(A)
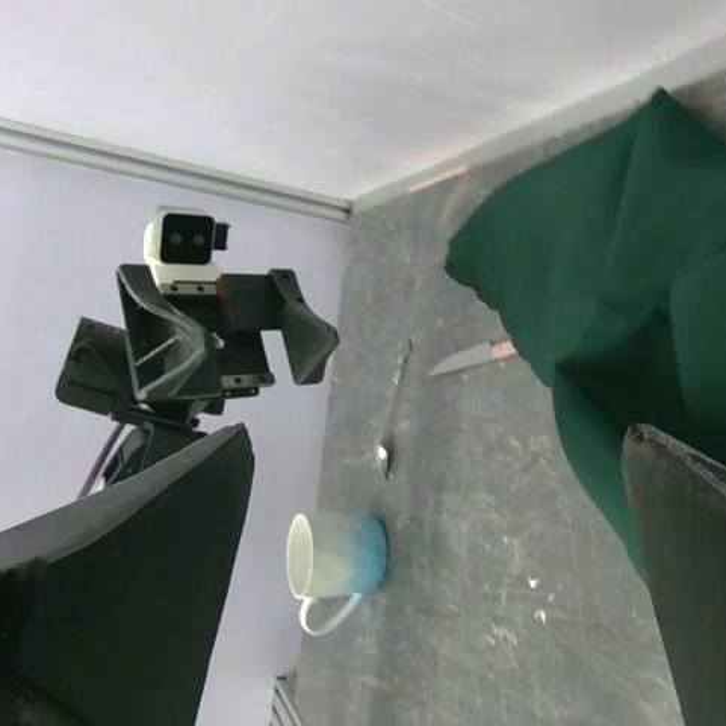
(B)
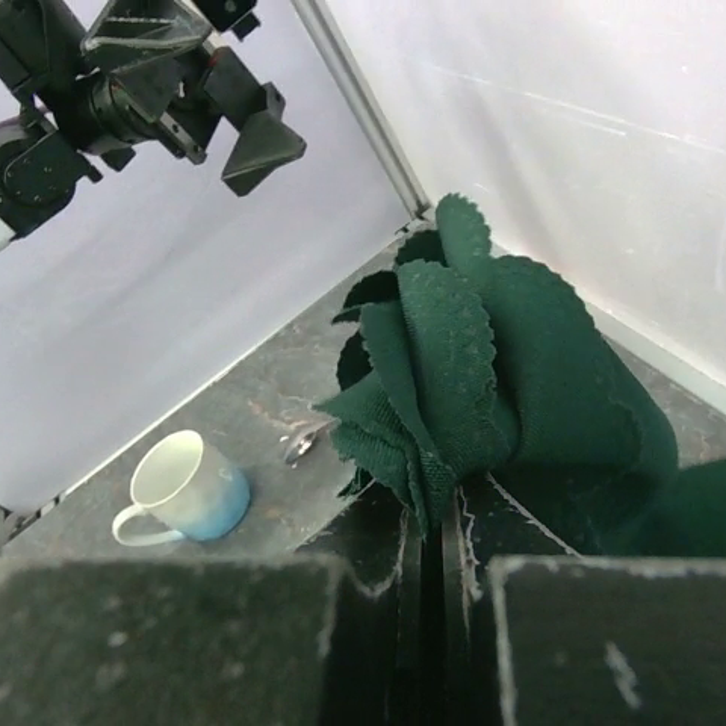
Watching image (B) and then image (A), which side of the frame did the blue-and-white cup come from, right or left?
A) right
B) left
B

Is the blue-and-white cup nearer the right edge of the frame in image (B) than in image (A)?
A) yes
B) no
B

